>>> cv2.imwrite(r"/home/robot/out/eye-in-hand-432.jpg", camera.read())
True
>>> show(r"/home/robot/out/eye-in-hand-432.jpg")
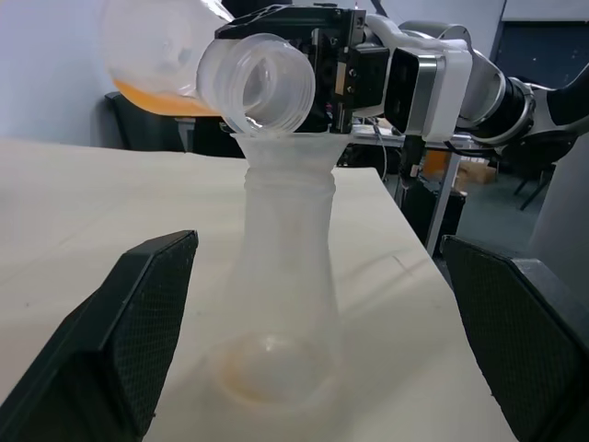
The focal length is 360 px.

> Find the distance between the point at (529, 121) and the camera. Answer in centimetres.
32.2 cm, roughly.
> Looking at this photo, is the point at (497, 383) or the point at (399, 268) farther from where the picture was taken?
The point at (399, 268) lies farther out.
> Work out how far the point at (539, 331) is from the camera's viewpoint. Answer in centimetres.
About 6.4 cm from the camera.
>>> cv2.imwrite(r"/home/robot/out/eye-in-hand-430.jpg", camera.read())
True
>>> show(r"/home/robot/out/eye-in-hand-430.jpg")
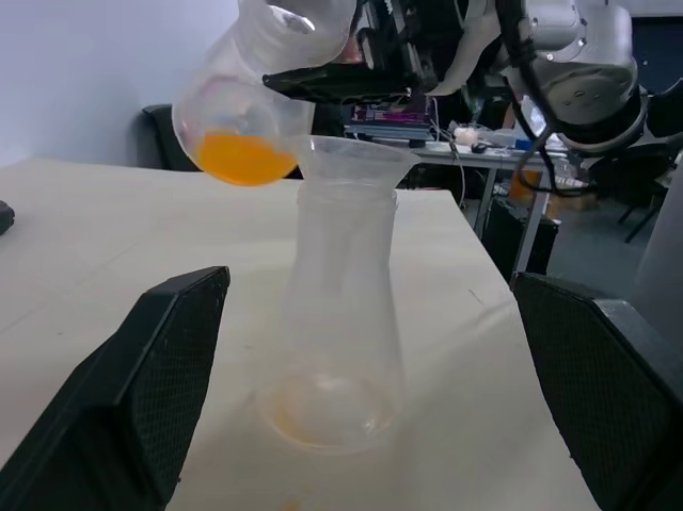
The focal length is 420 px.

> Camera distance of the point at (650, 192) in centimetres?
Around 33.8 cm.
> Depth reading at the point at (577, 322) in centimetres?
About 7.4 cm from the camera.
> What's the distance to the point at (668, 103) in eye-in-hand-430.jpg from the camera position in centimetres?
Depth: 30.6 cm.
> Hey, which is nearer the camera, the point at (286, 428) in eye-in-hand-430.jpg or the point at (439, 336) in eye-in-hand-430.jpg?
Pretty sure it's the point at (286, 428) in eye-in-hand-430.jpg.
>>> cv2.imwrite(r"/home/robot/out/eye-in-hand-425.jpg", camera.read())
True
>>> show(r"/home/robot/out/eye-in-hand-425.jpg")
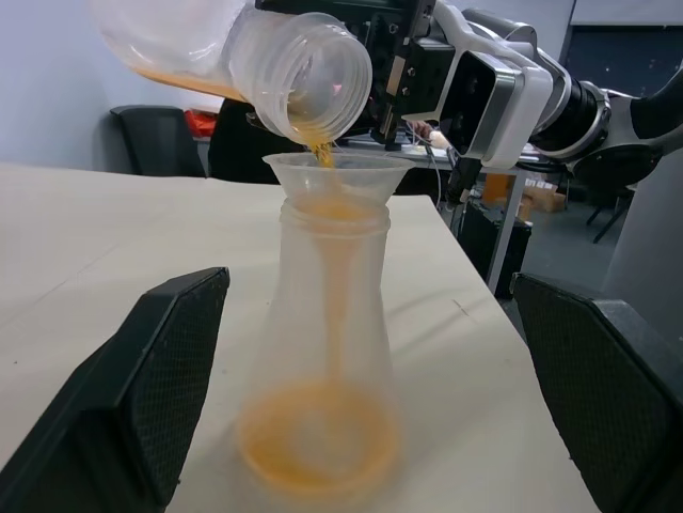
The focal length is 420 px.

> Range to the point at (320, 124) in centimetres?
Somewhere near 16.7 cm.
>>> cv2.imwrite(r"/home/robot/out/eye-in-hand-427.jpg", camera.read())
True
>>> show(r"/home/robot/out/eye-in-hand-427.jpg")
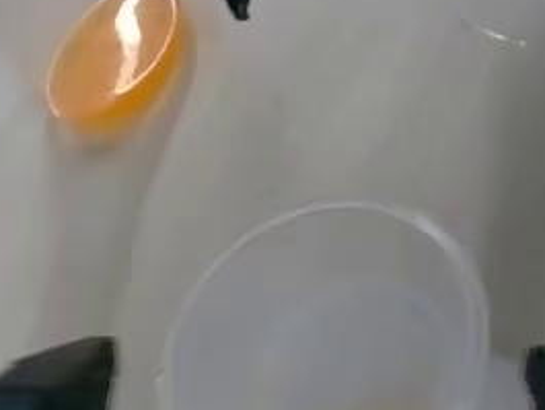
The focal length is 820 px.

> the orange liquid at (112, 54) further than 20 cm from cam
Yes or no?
Yes
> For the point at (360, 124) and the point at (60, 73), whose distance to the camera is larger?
The point at (60, 73) is further.
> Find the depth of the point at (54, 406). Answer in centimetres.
The camera is 7.2 cm from the point at (54, 406).
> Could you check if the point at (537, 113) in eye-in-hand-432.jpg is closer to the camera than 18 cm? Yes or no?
No
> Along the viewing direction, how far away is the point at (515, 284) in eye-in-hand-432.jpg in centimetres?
Maybe 7.0 cm.
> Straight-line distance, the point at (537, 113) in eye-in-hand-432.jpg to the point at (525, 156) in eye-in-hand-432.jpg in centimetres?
Somewhere around 4.0 cm.
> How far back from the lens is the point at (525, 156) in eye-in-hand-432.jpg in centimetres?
About 34.3 cm from the camera.
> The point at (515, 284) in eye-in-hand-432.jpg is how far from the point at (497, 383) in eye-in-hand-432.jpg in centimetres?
Best guess: 2.2 cm.
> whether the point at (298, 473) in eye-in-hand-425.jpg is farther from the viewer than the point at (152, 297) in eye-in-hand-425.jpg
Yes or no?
Yes
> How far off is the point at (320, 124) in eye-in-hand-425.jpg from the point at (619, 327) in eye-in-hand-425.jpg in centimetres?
Roughly 13.0 cm in a straight line.
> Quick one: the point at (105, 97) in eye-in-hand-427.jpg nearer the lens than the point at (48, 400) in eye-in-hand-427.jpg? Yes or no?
No
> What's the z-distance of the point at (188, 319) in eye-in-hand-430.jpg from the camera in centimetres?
Roughly 7.5 cm.
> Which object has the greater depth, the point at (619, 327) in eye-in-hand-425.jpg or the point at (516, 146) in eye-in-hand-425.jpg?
I think the point at (516, 146) in eye-in-hand-425.jpg.
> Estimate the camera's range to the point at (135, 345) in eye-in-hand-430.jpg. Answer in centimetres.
6.3 cm or so.
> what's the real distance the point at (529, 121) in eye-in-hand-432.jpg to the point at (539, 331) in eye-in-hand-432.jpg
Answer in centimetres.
About 32.8 cm, straight-line.
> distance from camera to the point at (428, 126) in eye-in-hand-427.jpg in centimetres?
I'd estimate 35.5 cm.
